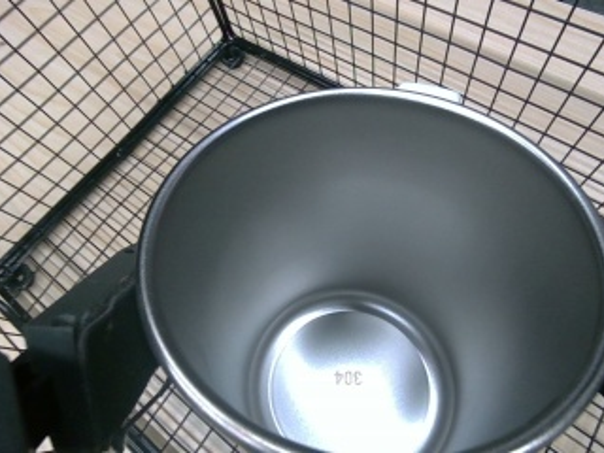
What's the z-distance of point 582,157 from the camera (inches)? Format: JSON
Answer: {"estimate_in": 8.0}
Camera distance of point 87,248 (inches)? Format: JSON
Answer: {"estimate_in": 9.0}
Which one is more in the foreground, point 74,219 or point 167,433? Format: JSON
Answer: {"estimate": "point 167,433"}
Relative to the camera, is point 569,129 farther off than point 108,50? Format: JSON
Answer: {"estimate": false}
Distance of point 125,168 from the lens (inches)? Format: JSON
Answer: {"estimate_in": 9.7}
Can you estimate how far point 125,168 is from point 167,433 (inches)? Format: JSON
Answer: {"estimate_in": 5.8}
Judging from the image, how far is point 74,219 from point 108,50 (inches)? Format: JSON
Answer: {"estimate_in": 5.1}
